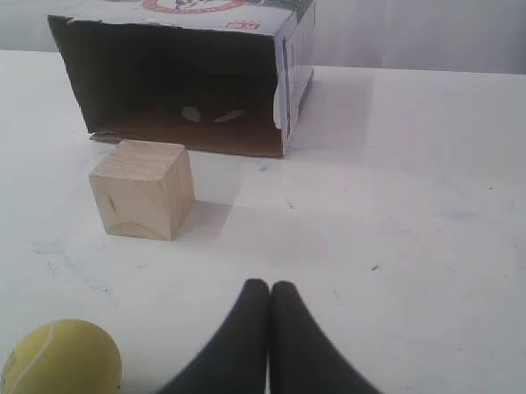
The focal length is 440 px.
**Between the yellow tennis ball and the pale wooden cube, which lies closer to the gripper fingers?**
The yellow tennis ball.

